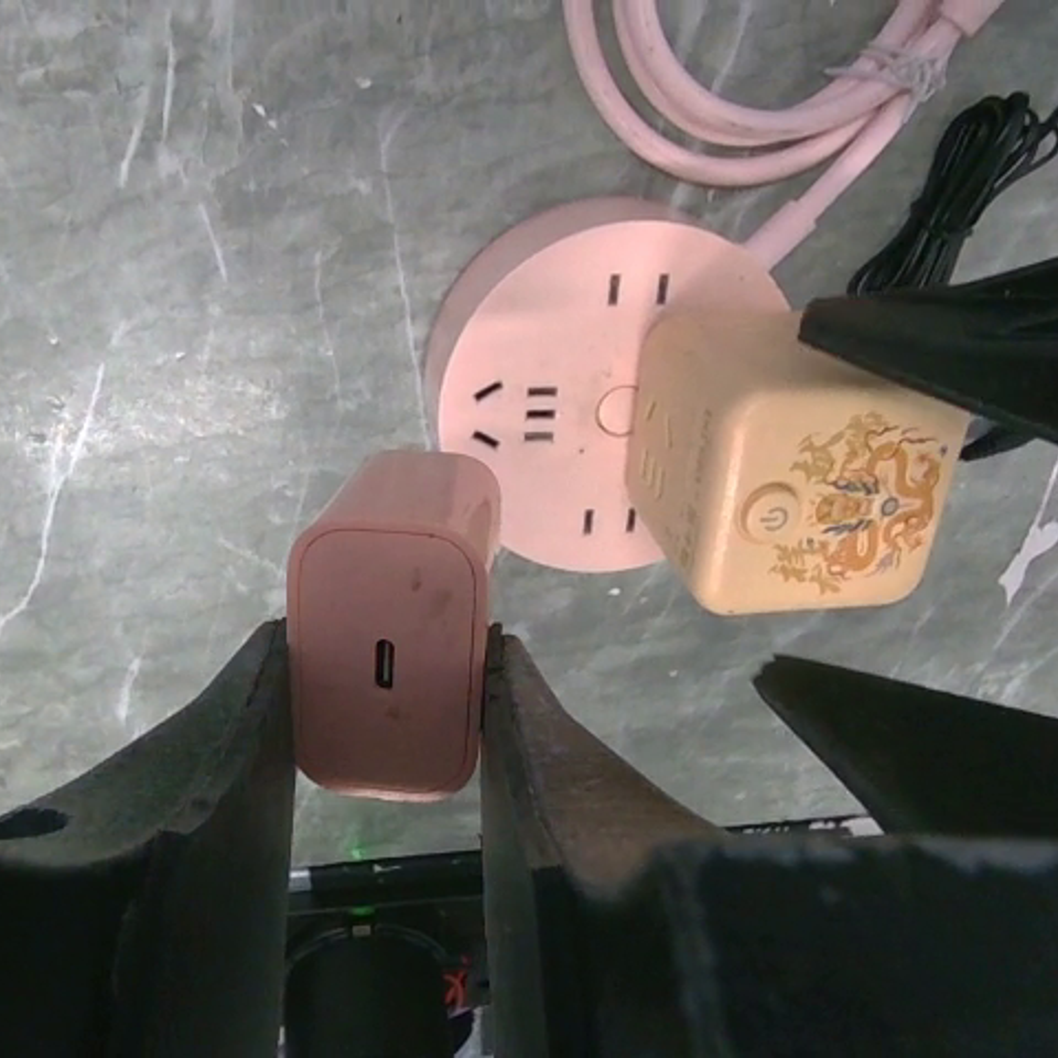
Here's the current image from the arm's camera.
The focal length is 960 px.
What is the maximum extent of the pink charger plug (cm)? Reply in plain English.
Probably 5.4 cm.
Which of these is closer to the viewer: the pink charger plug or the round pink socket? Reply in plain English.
The pink charger plug is closer.
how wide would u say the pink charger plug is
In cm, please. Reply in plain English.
Looks like 2.7 cm.
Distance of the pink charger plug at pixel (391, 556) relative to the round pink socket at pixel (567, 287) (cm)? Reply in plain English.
That's roughly 13.4 cm.
